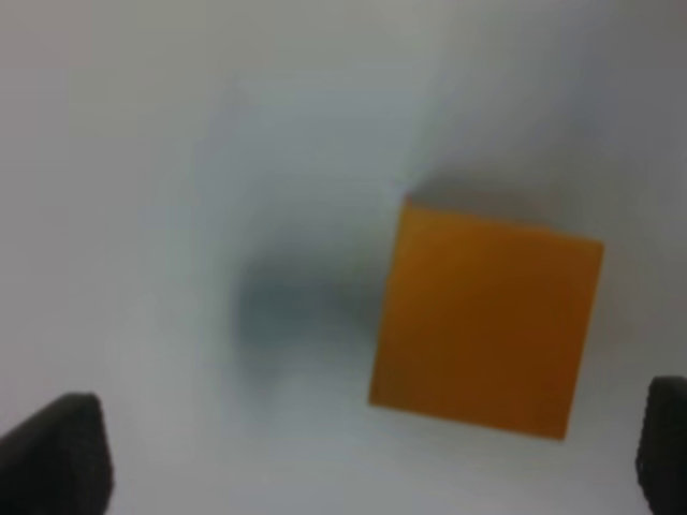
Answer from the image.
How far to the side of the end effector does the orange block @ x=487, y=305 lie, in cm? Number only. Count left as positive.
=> -2.7
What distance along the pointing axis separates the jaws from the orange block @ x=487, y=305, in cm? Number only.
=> 1.9
